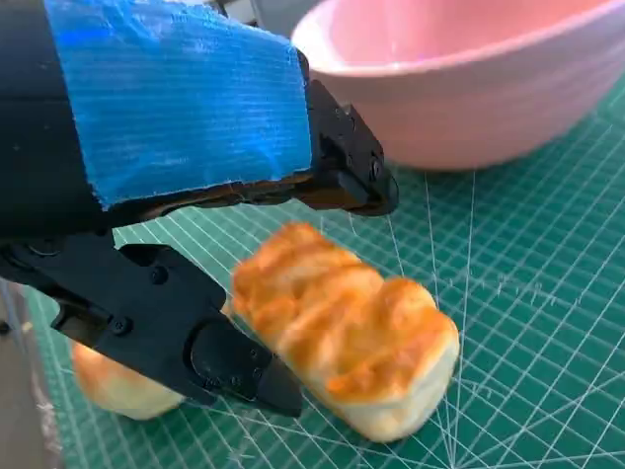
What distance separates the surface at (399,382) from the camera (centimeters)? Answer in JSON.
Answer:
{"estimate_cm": 12.6}
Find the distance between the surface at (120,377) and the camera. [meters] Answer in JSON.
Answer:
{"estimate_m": 0.165}
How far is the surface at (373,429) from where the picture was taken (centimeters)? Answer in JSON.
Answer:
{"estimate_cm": 13.5}
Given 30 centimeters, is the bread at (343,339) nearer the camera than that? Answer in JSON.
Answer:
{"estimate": true}
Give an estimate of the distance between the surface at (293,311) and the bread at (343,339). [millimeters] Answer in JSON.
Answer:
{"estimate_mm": 24}
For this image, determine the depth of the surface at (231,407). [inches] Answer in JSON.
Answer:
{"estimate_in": 7.0}
